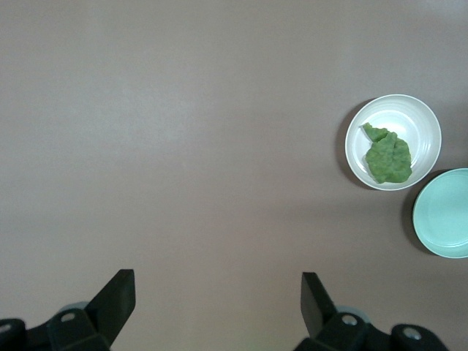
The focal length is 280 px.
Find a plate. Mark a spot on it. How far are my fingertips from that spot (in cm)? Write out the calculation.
Where the fingertips would meet: pixel (218, 285), depth: about 16.4 cm
Plate: pixel (397, 112), depth: about 58.6 cm
Forward = object depth - fingertip depth = 58.6 - 16.4 = 42.2 cm
Right of the fingertips: about 34.6 cm
Down from the fingertips: about -19.9 cm
Distance = sqrt(forward^2 + right^2 + down^2) = sqrt(42.2^2 + 34.6^2 + (-19.9)^2) = 58.1 cm
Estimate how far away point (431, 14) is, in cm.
56.8
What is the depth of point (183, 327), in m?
0.665
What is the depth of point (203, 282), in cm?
64.9
